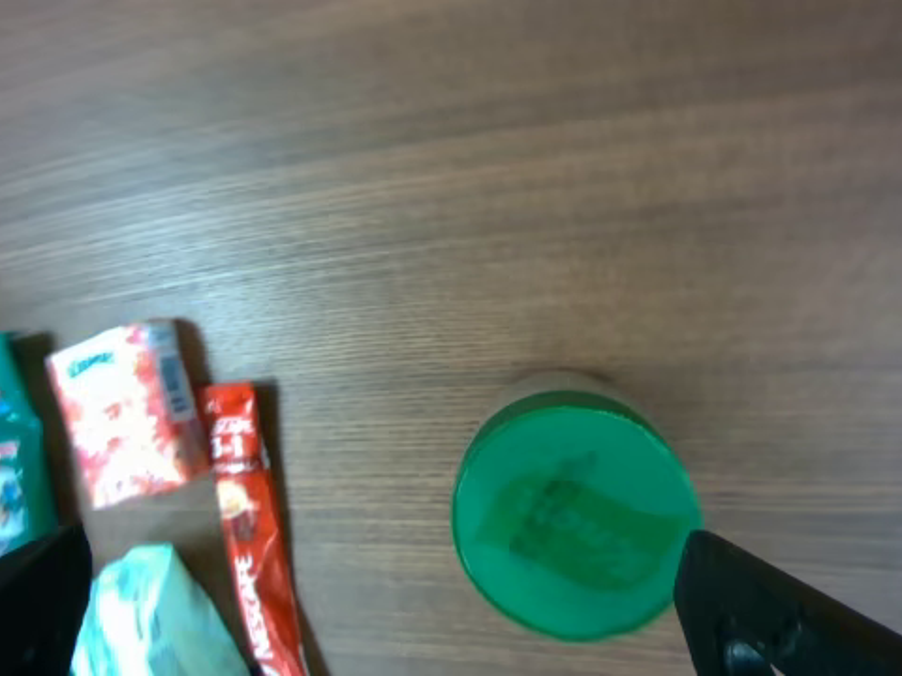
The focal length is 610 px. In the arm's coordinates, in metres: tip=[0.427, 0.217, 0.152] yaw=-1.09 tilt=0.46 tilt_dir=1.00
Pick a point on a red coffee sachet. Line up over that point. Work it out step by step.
Red coffee sachet: at (258, 554)
Spot straight below the gripper: (477, 407)
Offset right in the picture ≈ -0.095 m
Offset up in the picture ≈ -0.069 m
Picture right, in the arm's axes = (cos(yaw), sin(yaw)) = (cos(-1.09), sin(-1.09)) = (0.462, -0.887)
Picture up, in the arm's axes = (-sin(yaw), cos(yaw)) = (0.887, 0.462)
Move = offset right * picture right + offset up * picture up = -0.095 * (0.462, -0.887) + (-0.069) * (0.887, 0.462) = (-0.105, 0.052) m
Target = tip + move = (0.427, 0.217) + (-0.105, 0.052) = (0.322, 0.269) m
Distance to move = sqrt((-0.105)^2 + 0.052^2) = 0.117 m
Lined up before the move (within 0.02 m)? 0.117 >= 0.02, so no
